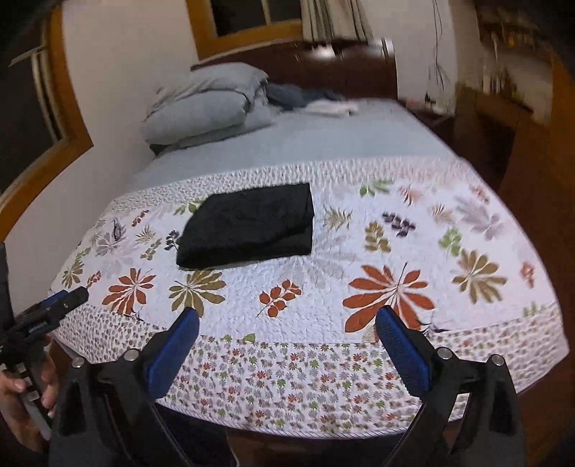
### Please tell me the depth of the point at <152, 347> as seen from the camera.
Its depth is about 2.9 inches.

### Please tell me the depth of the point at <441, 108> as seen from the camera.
Its depth is about 51.7 inches.

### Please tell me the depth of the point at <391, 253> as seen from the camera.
Its depth is about 16.3 inches.

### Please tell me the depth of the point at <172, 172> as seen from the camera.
Its depth is about 37.2 inches.

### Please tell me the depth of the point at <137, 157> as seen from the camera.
Its depth is about 61.3 inches.

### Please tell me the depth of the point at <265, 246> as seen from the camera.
Its depth is about 17.7 inches.

